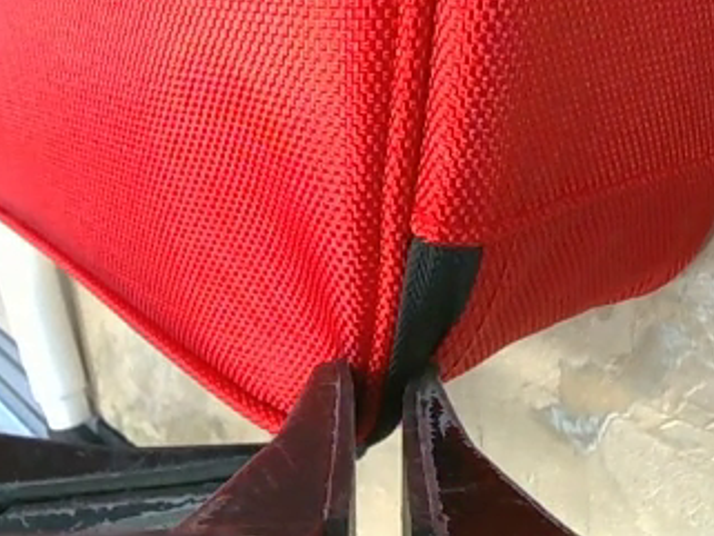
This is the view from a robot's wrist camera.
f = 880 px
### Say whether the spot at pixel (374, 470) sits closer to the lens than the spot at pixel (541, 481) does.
no

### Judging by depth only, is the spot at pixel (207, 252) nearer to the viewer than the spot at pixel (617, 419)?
yes

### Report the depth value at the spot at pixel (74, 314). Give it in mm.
530

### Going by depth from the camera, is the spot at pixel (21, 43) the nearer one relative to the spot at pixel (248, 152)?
no

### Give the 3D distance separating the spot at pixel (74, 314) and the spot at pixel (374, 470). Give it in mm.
281

